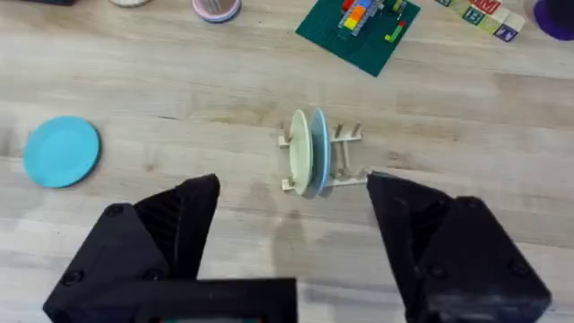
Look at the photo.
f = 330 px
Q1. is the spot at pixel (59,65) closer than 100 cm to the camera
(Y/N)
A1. Y

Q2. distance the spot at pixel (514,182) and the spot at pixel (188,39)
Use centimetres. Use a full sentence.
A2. A string stretched from the spot at pixel (514,182) to the spot at pixel (188,39) would measure 57.2 cm.

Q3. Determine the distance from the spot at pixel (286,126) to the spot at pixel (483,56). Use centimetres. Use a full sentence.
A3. Going straight from the spot at pixel (286,126) to the spot at pixel (483,56) covers 35.5 cm.

